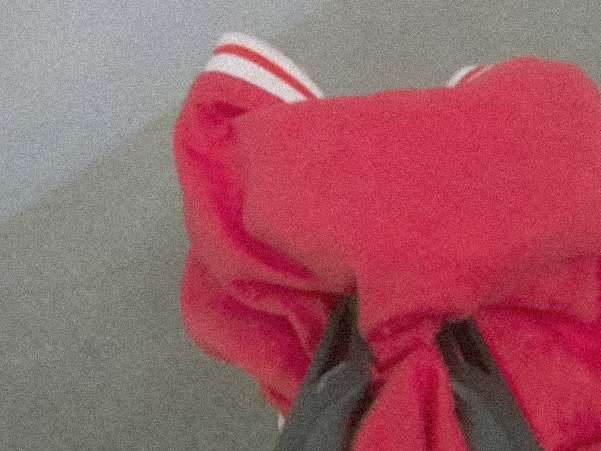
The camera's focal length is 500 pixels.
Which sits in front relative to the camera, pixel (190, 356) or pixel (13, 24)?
It looks like pixel (190, 356) is nearer.

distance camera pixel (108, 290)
Approximately 290 mm.

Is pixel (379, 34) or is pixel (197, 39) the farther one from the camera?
My answer is pixel (197, 39).

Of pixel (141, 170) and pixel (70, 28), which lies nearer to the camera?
Pixel (141, 170) is nearer.

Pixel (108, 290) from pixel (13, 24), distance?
Somewhere around 213 mm.

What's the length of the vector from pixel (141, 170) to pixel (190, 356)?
Roughly 126 mm.

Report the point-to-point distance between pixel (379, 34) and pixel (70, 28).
Roughly 228 mm.

